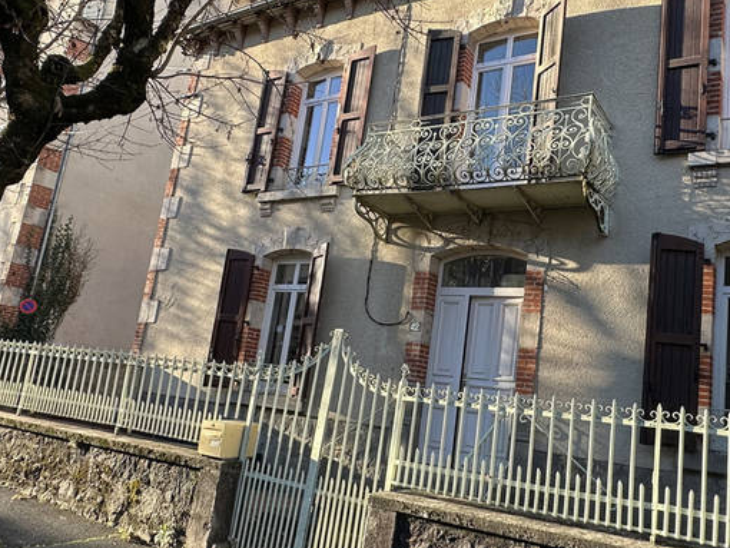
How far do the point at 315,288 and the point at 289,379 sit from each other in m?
3.72

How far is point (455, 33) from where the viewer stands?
8980 mm

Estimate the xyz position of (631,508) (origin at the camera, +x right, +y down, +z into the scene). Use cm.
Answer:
(172, 150, 381)

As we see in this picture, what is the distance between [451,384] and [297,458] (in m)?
3.07

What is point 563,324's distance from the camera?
7073 millimetres

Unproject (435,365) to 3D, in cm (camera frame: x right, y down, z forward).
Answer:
(99, 120, 827)

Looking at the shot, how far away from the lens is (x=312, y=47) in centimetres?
1096

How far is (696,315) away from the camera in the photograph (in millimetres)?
6118

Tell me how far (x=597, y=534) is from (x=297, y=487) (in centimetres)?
252

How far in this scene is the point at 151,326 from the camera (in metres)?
11.6

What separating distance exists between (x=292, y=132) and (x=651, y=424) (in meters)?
8.62

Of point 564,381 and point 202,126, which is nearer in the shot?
point 564,381

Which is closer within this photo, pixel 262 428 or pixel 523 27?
pixel 262 428

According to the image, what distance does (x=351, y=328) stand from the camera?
9007 mm

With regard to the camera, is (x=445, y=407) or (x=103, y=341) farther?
(x=103, y=341)

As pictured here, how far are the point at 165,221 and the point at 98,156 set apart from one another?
419 centimetres

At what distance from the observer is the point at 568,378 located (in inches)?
270

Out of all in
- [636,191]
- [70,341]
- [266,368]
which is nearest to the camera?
[266,368]

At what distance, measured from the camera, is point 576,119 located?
6.95 m

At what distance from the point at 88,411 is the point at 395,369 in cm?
353

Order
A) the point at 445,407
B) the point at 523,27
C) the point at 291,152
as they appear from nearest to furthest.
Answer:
1. the point at 445,407
2. the point at 523,27
3. the point at 291,152

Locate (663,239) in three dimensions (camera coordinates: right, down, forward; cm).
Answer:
(324, -37, 642)

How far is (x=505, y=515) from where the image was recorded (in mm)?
4110
